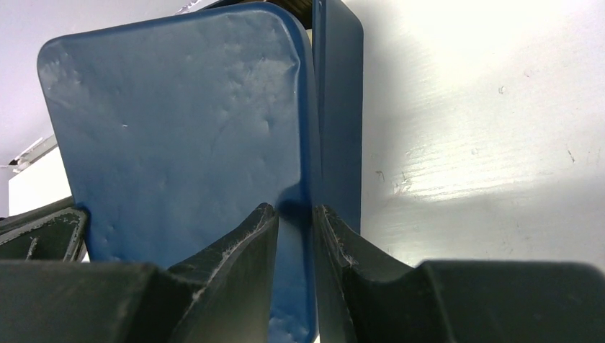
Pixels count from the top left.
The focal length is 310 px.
Question: Where along the depth axis is the spot at column 503, row 159, counting from the camera in centimetres?
Answer: 16.4

Question: What's the range from the camera to the spot at column 238, row 92 in centimetres?
Answer: 14.8

Question: ok so the spot at column 257, row 234 and the spot at column 414, row 130, which one is further away from the camera in this shot
Answer: spot at column 414, row 130

Question: depth from camera for the spot at column 478, row 65
I need it in centimetres.
Answer: 17.3

Question: Distance of the spot at column 159, row 104 from the lens in centimetres?
Answer: 16.7

Question: Quick sanity check: the spot at column 441, row 163 more than 11 cm out from the camera? (Y/N)
Answer: Y

